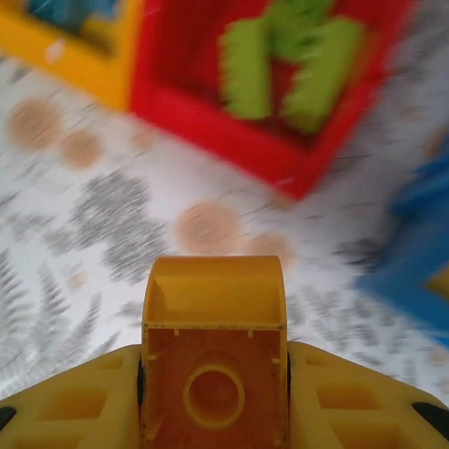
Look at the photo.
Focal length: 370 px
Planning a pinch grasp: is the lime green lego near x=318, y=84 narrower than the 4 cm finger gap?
Yes.

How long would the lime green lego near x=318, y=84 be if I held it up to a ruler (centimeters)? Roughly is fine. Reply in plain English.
The true length of the lime green lego near x=318, y=84, not its pixel size, is 7 cm.

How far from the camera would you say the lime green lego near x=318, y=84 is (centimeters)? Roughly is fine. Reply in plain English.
The lime green lego near x=318, y=84 sits 21 cm from the camera.

